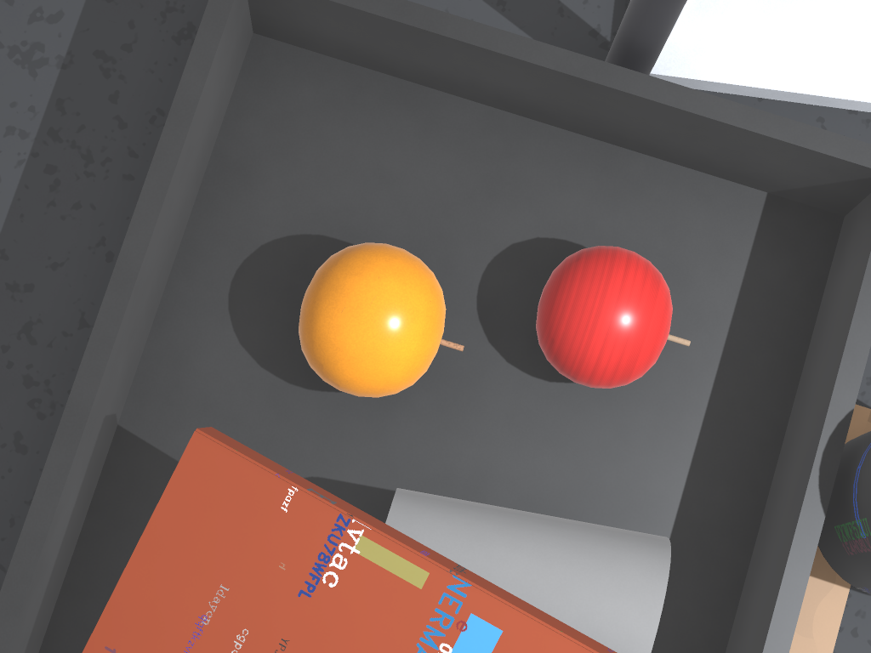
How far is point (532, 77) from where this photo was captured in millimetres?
760

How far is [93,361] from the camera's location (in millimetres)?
712

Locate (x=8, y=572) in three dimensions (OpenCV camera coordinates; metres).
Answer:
(-0.165, 0.095, 0.696)

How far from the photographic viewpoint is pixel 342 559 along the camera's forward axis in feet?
2.229

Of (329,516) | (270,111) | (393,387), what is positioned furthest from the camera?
(270,111)

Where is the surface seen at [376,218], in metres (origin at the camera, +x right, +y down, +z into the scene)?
(-0.026, -0.048, 0.802)

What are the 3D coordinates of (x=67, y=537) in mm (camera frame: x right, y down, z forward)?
(-152, 88, 745)

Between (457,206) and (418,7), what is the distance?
100 mm

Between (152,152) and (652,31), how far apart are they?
232 mm

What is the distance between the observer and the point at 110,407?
2.458 ft

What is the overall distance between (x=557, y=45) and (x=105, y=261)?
227 mm

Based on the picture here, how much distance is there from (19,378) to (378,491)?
0.165m

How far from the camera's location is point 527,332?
79.6cm

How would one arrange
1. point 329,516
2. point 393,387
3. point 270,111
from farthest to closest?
point 270,111 > point 393,387 > point 329,516

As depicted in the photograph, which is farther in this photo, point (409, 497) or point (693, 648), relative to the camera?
point (693, 648)

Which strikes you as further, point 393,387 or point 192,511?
point 393,387

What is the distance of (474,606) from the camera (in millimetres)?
669

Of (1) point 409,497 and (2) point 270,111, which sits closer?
(1) point 409,497

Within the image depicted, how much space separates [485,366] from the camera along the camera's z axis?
792 mm

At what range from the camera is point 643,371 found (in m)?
0.756

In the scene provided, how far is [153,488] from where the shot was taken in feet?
2.546

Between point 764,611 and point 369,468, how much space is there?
0.588ft

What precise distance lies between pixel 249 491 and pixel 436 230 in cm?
17.2
